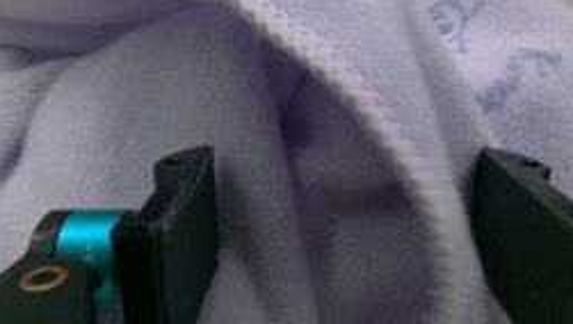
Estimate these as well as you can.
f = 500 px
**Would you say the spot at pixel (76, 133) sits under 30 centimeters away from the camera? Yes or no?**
Yes.

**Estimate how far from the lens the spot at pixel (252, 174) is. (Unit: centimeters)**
About 10.5 centimeters.

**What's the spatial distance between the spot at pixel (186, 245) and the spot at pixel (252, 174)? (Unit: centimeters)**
About 2.8 centimeters.

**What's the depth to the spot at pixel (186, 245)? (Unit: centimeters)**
About 8.0 centimeters.

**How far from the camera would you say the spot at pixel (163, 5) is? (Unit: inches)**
About 5.3 inches.

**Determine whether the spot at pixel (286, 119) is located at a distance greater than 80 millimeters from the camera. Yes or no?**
Yes.

